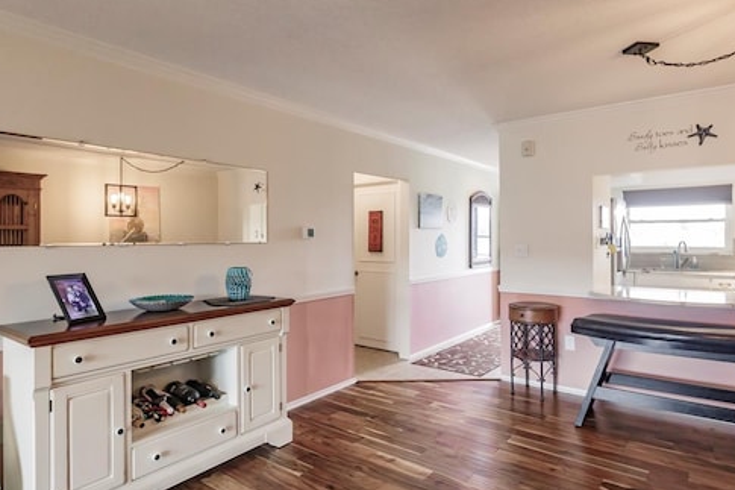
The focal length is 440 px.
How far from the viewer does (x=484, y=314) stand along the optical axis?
6419 millimetres

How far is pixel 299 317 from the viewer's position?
360 centimetres

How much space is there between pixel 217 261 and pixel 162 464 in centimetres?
124

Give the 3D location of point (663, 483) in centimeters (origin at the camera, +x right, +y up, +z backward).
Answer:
(162, -130, -233)

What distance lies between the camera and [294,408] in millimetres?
3529

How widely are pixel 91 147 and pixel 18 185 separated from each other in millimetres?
395

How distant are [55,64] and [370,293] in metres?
3.78

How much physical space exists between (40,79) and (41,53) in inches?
5.3

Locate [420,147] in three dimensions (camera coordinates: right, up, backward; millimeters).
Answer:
(613, 1099, -4916)

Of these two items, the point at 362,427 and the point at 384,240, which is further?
the point at 384,240

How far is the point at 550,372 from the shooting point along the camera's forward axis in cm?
390

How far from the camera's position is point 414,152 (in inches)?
192

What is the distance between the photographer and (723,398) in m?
2.77

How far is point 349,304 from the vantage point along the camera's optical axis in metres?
4.10

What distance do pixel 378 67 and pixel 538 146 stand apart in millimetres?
1899

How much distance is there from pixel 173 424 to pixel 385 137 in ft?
10.2

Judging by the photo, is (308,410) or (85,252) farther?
(308,410)

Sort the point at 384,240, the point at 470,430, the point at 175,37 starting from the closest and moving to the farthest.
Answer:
the point at 175,37, the point at 470,430, the point at 384,240

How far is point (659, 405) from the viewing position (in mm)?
2867

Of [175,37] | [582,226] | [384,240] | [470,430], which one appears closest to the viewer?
[175,37]

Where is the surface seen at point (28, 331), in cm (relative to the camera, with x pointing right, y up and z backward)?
(-147, -37, -198)

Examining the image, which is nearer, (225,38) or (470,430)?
(225,38)

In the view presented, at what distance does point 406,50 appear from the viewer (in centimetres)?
246
